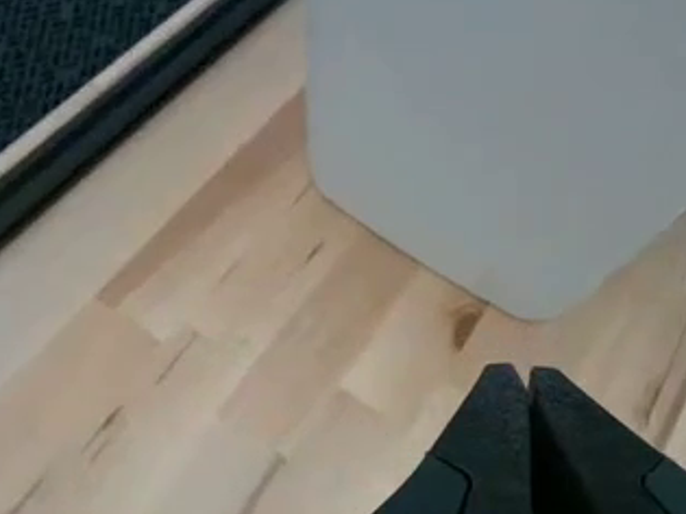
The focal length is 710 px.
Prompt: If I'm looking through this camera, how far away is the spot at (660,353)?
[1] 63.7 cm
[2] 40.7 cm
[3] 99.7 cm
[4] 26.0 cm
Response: [2] 40.7 cm

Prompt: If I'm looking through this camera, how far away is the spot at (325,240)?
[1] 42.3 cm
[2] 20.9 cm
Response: [1] 42.3 cm

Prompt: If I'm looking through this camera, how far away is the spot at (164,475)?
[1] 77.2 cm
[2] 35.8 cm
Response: [2] 35.8 cm

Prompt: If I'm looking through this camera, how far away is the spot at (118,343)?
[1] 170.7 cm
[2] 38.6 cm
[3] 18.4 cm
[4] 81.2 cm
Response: [2] 38.6 cm

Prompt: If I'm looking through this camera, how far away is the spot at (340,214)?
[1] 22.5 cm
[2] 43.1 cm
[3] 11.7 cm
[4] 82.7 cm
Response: [2] 43.1 cm

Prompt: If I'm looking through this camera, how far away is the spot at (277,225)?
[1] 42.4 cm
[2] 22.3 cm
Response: [1] 42.4 cm

